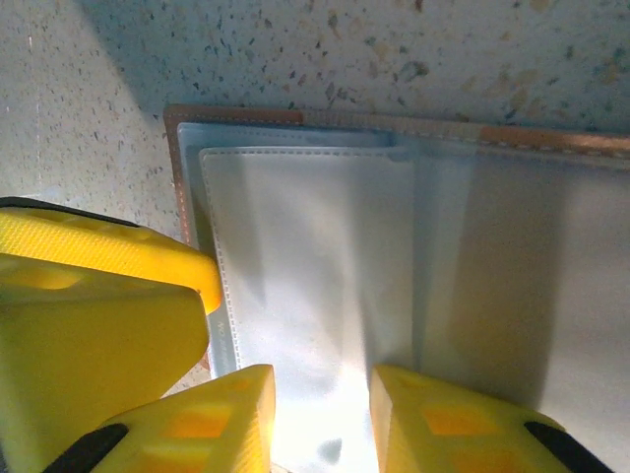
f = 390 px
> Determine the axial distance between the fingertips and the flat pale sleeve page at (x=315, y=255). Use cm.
Counting only the direction the gripper points, the flat pale sleeve page at (x=315, y=255) is ahead of the jaw tips by 1.1 cm.
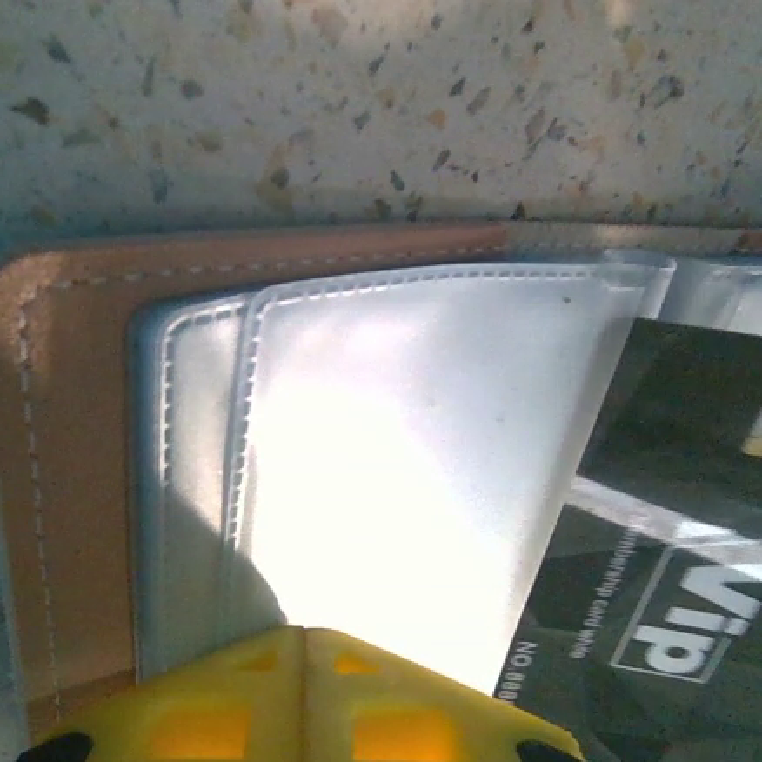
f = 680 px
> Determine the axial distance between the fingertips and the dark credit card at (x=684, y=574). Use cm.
Counting only the direction the gripper points, the dark credit card at (x=684, y=574) is ahead of the jaw tips by 1.4 cm.
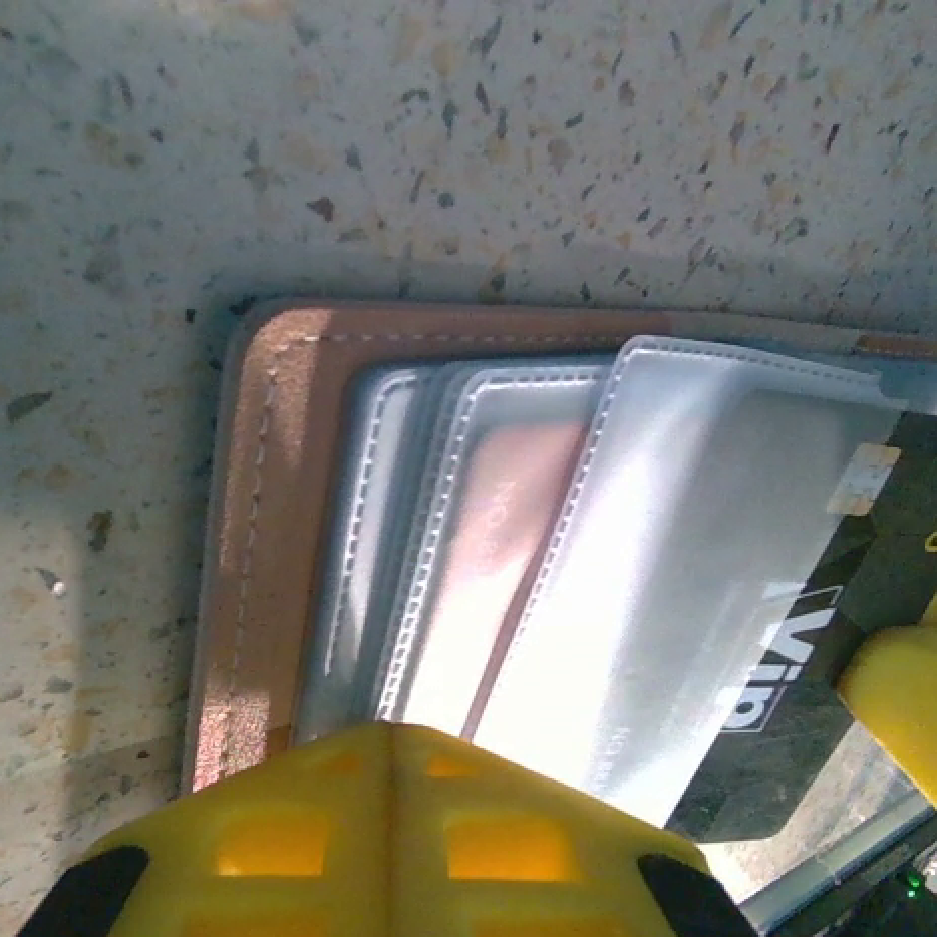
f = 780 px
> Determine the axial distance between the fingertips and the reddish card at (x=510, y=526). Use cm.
Counting only the direction the gripper points, the reddish card at (x=510, y=526) is ahead of the jaw tips by 0.7 cm.
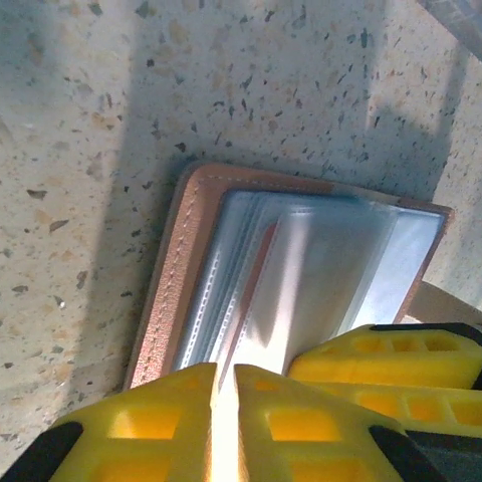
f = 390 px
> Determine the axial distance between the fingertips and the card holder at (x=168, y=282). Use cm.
Counting only the direction the gripper points, the card holder at (x=168, y=282) is ahead of the jaw tips by 1.0 cm.
